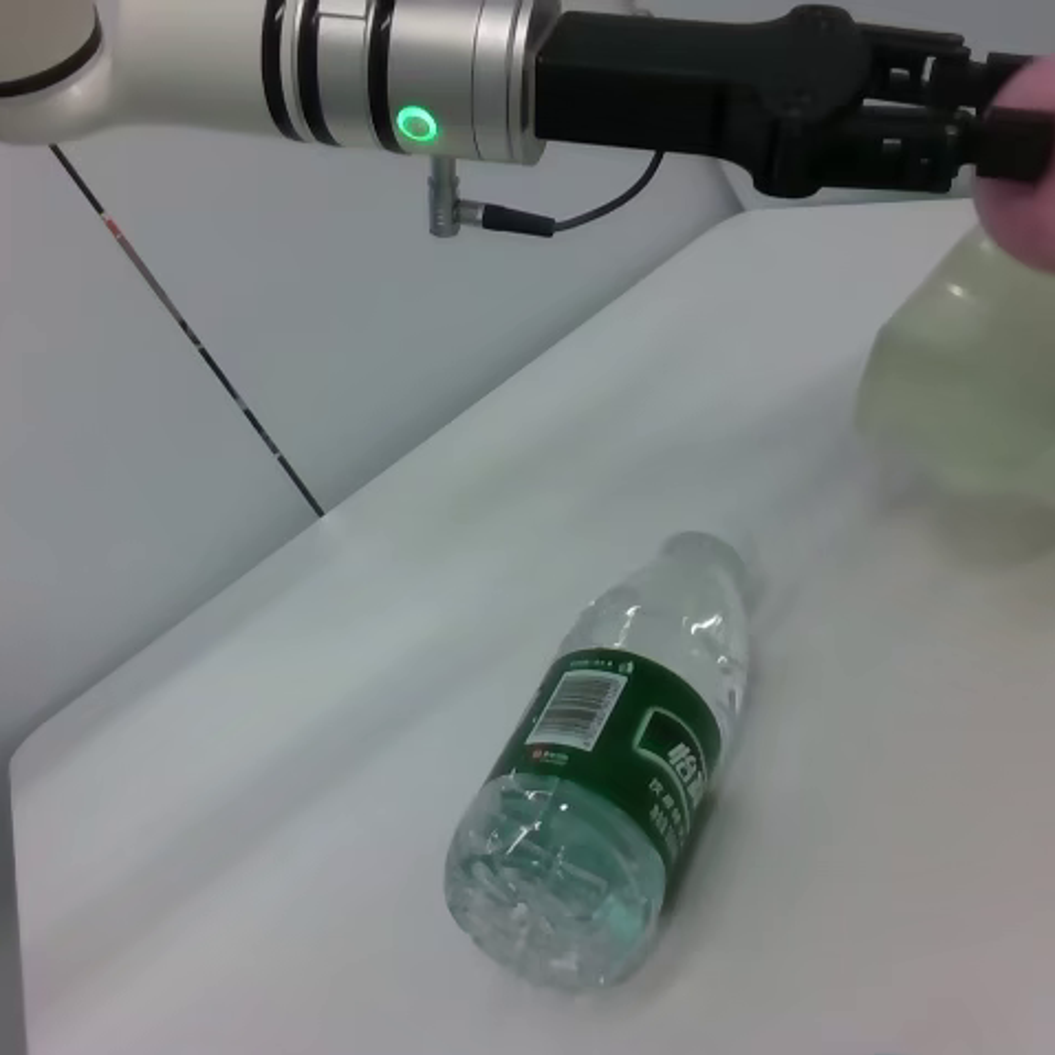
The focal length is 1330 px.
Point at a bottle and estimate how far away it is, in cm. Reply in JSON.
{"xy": [573, 838], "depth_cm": 34.9}
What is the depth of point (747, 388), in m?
0.651
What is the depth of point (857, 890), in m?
0.349
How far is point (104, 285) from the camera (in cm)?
80.4
